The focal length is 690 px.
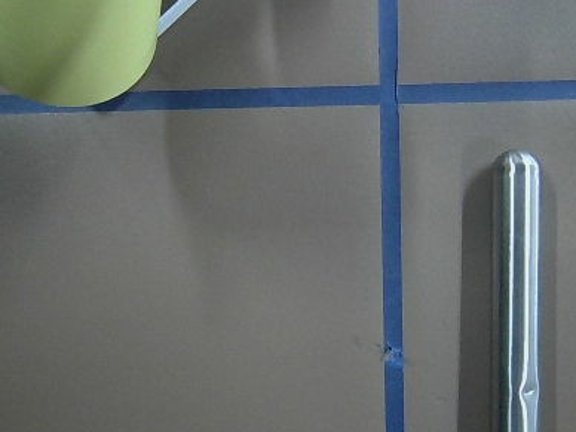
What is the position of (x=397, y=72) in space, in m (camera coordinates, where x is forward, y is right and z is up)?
(0.350, 0.055, 0.073)

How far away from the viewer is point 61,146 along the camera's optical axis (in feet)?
1.17

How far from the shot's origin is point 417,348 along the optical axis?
0.35 metres

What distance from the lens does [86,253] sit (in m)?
0.36

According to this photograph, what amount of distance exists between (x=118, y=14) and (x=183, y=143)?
0.13 m

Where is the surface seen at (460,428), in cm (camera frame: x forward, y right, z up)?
(35.1, 8.9, -11.0)

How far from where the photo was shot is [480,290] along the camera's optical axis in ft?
1.15

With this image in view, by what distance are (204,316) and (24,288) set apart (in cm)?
9.3

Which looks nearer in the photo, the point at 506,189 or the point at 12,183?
the point at 506,189

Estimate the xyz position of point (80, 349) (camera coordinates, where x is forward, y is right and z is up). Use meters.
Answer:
(0.358, -0.107, -0.069)

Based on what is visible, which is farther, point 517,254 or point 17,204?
point 17,204

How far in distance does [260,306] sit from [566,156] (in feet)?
0.57

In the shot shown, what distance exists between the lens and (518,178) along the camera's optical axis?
33.3cm

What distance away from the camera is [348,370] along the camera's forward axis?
353mm

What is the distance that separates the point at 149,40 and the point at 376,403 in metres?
0.21

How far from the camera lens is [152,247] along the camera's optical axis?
1.168ft

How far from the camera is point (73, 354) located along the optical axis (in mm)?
358

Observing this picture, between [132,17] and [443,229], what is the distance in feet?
0.62

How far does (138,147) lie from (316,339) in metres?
0.13

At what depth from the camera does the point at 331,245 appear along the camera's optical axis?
35.2cm

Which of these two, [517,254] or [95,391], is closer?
[517,254]
